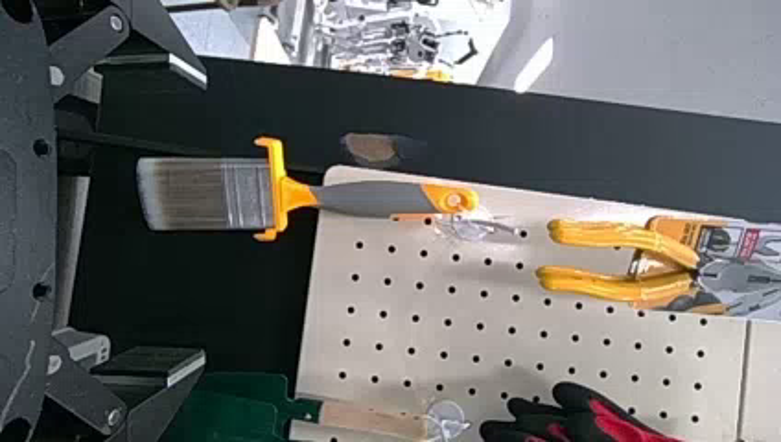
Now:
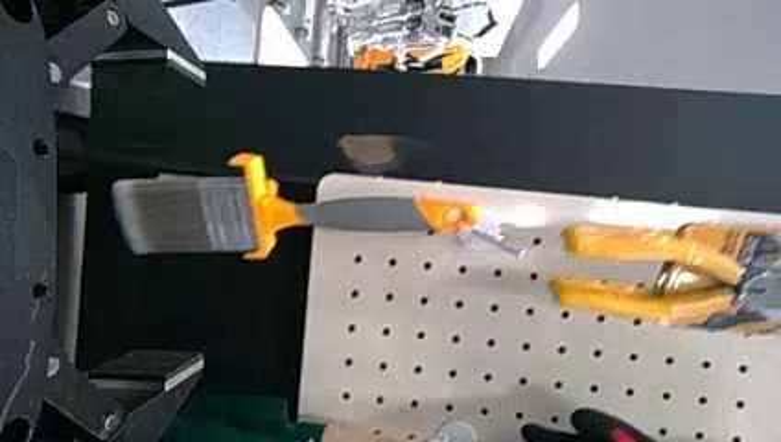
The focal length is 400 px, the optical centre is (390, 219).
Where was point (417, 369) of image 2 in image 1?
[410, 350]
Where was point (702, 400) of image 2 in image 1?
[666, 382]
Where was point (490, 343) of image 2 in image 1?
[479, 327]
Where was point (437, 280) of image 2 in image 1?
[432, 267]
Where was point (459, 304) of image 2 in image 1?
[452, 290]
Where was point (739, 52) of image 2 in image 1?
[696, 91]
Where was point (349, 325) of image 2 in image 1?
[348, 306]
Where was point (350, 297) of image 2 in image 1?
[351, 280]
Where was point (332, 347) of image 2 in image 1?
[331, 327]
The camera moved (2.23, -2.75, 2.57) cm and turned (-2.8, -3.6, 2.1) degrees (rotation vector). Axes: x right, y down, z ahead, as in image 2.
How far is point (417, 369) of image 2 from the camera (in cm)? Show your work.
Match in image 1: (410, 350)
Lens distortion: small
Without the rotation = (410, 350) rotated by (2.8, 3.6, -2.1) degrees = (439, 328)
Disparity in y = 328 - 369 = -41 px
Pixels from centre = 328 - 219 = 109 px
Depth = (focal length * move down - pixels from centre * move ahead) / disparity = (400 * (-2.75) - 109 * 2.57) / (-41) = (-1100 - 280.13) / (-41) = -1380.13 / (-41) = 33.7 cm
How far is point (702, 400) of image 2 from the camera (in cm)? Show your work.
Match in image 1: (666, 382)
Lens distortion: small
Without the rotation = (666, 382) rotated by (2.8, 3.6, -2.1) degrees = (705, 356)
Disparity in y = 356 - 400 = -44 px
Pixels from centre = 356 - 219 = 137 px
Depth = (focal length * move down - pixels from centre * move ahead) / disparity = (400 * (-2.75) - 137 * 2.57) / (-44) = (-1100 - 352.09) / (-44) = -1452.09 / (-44) = 33.0 cm
